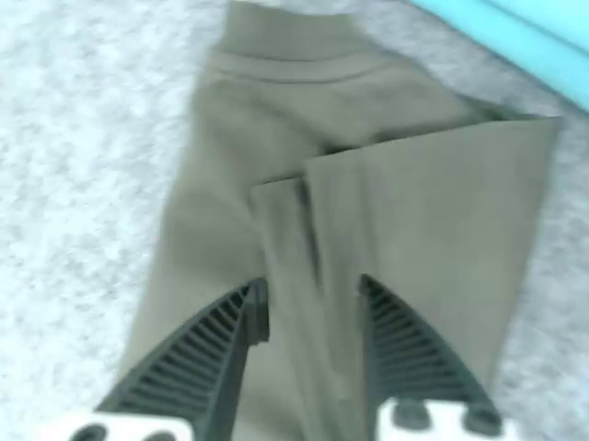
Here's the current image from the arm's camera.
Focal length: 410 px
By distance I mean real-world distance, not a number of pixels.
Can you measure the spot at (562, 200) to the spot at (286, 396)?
About 13.1 centimetres.
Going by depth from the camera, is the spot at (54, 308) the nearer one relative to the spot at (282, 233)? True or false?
False.
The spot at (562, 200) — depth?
About 15.5 centimetres.
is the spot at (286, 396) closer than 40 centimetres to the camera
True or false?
True.
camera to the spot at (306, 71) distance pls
About 17.5 centimetres.
